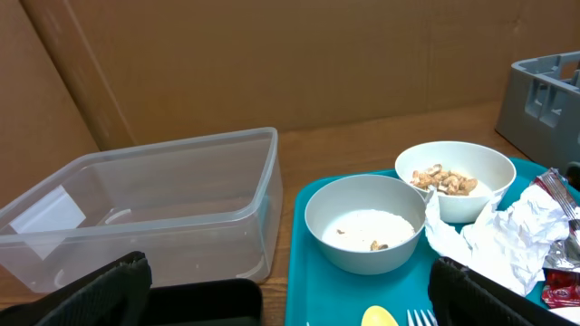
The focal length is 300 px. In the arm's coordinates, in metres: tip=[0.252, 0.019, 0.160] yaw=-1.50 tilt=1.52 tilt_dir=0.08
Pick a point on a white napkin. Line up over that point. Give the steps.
White napkin: pixel (500, 245)
Where the gripper would land: below the image
Gap right in the image ≈ 0.154 m
Gap up in the image ≈ 0.113 m
Image right, in the arm's axes = (cos(yaw), sin(yaw)) = (cos(-1.50), sin(-1.50)) = (0.071, -0.997)
Image up, in the arm's axes = (-sin(yaw), cos(yaw)) = (0.997, 0.071)
Move = gap right × image right + gap up × image up = 0.154 × (0.071, -0.997) + 0.113 × (0.997, 0.071) = (0.124, -0.146) m
Goal = tip + move = (0.252, 0.019) + (0.124, -0.146) = (0.376, -0.127) m
Length of the move = √(0.124² + (-0.146)²) = 0.192 m
Lined up before the move (within 0.02 m)? 0.192 ≥ 0.02, so no
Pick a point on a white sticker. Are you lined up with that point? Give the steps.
White sticker: pixel (55, 214)
Where the gripper would land: below the image
Gap right in the image ≈ -0.342 m
Gap up in the image ≈ 0.241 m
Image right, in the arm's axes = (cos(yaw), sin(yaw)) = (cos(-1.50), sin(-1.50)) = (0.071, -0.997)
Image up, in the arm's axes = (-sin(yaw), cos(yaw)) = (0.997, 0.071)
Move = gap right × image right + gap up × image up = -0.342 × (0.071, -0.997) + 0.241 × (0.997, 0.071) = (0.216, 0.358) m
Goal = tip + move = (0.252, 0.019) + (0.216, 0.358) = (0.468, 0.377) m
Length of the move = √(0.216² + 0.358²) = 0.418 m
Lined up (within 0.02 m)? 0.418 ≥ 0.02, so no
